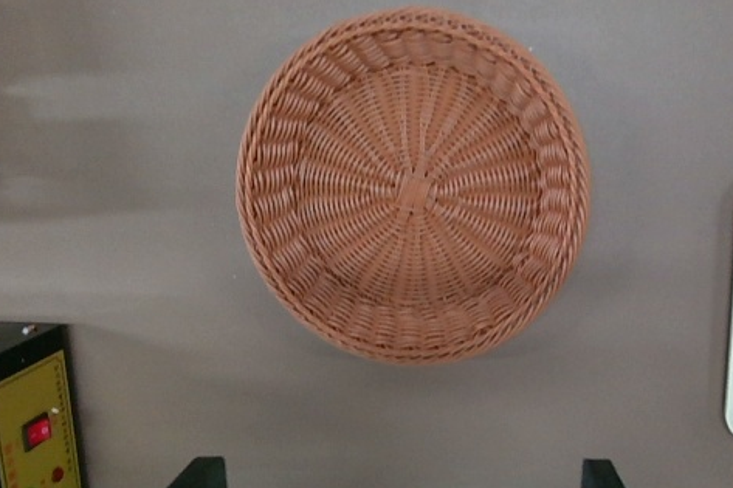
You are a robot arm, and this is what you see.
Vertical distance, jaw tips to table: 40.6 cm
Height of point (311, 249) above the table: 1.6 cm
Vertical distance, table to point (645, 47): 0.0 cm
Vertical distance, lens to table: 55.5 cm
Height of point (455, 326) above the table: 3.4 cm
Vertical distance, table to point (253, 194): 5.2 cm
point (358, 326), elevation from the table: 3.9 cm
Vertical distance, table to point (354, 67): 2.8 cm
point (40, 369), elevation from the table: 5.1 cm
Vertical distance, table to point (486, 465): 0.0 cm
